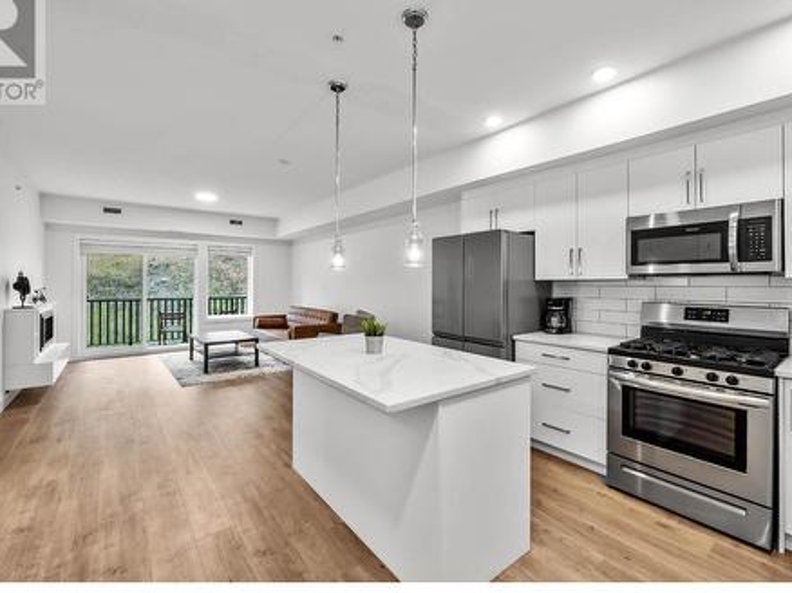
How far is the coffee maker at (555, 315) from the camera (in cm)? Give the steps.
Endpoints: (557, 297), (557, 333)
True span ≈ 32.2 cm
Apparent span = 333 - 297 = 36 px
Focal length ≈ 390 px
Distance = focal length · true span / apparent span = 390 · 32.2 / 36 = 348.8 cm
